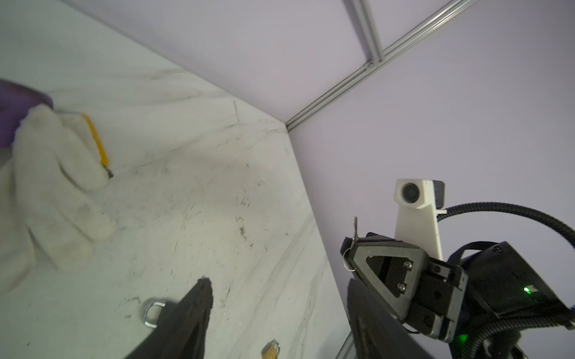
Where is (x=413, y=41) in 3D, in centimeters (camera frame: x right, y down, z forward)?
(40.6, -39.2, 62.5)

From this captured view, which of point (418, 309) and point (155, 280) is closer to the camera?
point (418, 309)

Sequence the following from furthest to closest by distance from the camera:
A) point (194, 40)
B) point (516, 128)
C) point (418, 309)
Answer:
1. point (516, 128)
2. point (194, 40)
3. point (418, 309)

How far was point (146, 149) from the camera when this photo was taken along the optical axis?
33.4 cm

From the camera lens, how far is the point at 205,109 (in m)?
0.483

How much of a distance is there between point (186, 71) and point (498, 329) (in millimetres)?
650

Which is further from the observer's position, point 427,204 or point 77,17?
point 77,17

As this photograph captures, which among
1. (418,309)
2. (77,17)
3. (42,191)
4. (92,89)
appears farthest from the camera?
(77,17)

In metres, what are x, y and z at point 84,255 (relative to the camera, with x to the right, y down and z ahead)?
(-0.222, 0.082, 0.227)

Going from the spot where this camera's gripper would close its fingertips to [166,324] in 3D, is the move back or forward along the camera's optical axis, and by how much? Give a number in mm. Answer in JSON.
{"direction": "back", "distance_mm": 27}

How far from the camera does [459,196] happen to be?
548mm

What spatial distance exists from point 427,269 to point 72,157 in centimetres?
41.4

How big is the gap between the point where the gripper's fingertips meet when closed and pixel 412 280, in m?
0.167

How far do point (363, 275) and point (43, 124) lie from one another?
365 millimetres

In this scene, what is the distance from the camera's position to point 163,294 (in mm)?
274

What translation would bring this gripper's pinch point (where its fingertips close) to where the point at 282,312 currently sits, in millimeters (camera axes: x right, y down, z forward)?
(1, 217, 333)

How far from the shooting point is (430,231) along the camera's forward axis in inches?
8.57

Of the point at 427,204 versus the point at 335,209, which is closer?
the point at 427,204

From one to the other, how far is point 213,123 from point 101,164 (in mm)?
254

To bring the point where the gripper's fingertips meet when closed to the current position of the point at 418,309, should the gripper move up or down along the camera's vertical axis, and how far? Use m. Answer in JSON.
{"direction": "down", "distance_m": 0.065}

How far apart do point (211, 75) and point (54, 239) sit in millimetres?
461

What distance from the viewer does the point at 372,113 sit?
2.265ft

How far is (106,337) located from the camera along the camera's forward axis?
21.9 centimetres

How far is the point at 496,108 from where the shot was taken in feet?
1.707

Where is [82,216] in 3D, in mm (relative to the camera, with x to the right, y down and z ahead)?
(-235, 43, 237)

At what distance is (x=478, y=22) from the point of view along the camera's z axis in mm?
556

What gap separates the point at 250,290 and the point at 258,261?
5.8 cm
